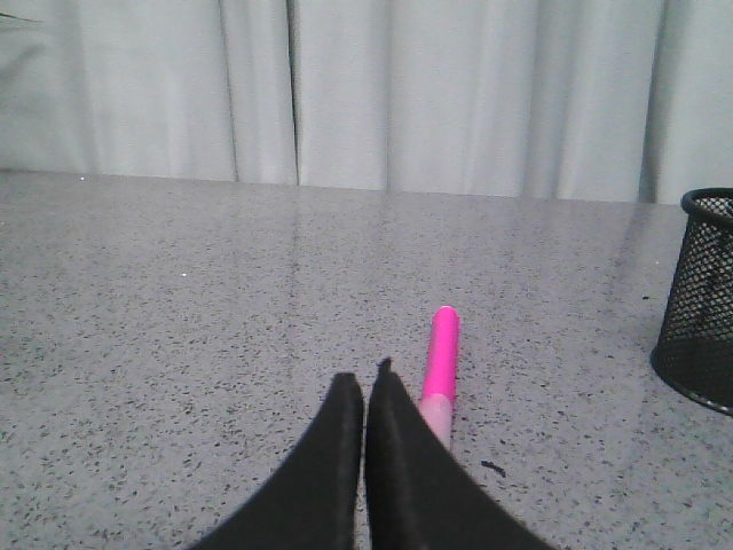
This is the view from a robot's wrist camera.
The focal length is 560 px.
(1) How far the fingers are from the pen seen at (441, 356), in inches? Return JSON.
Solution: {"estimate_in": 7.3}
